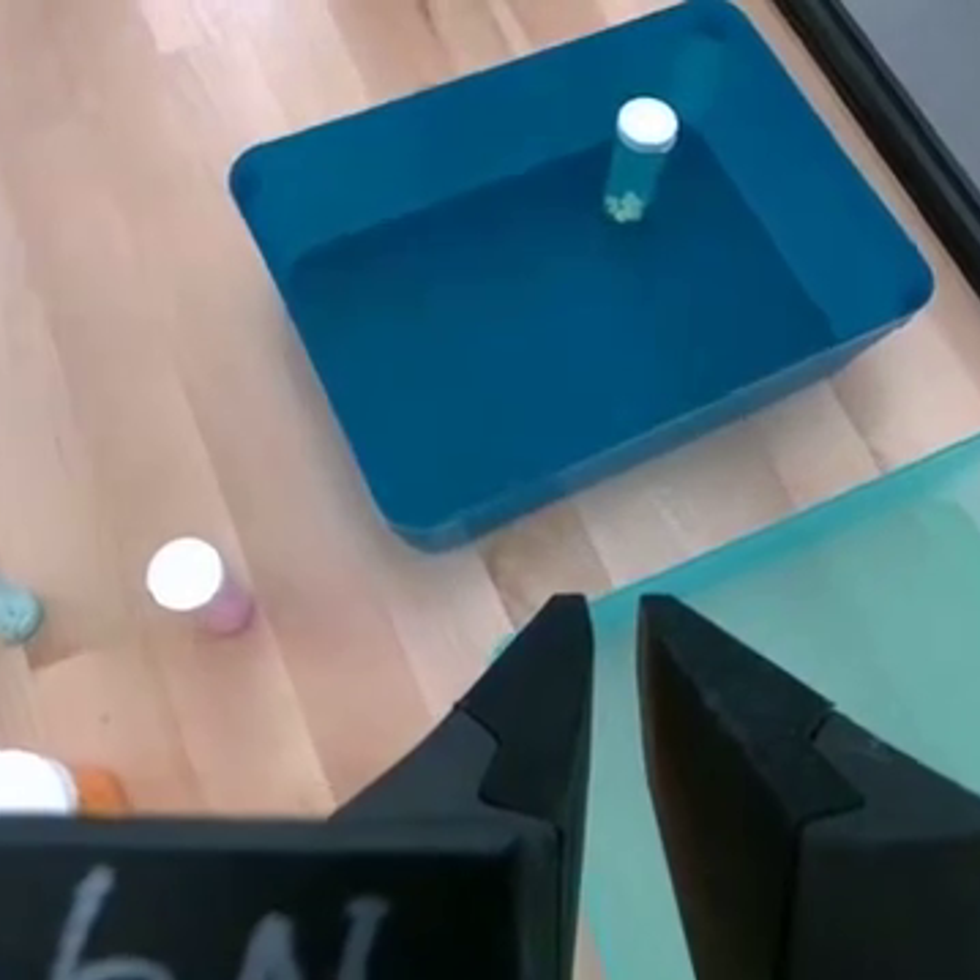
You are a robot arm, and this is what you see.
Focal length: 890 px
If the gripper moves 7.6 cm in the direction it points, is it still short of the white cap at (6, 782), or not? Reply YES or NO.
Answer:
YES
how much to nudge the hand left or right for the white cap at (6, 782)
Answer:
Left 17.3 cm
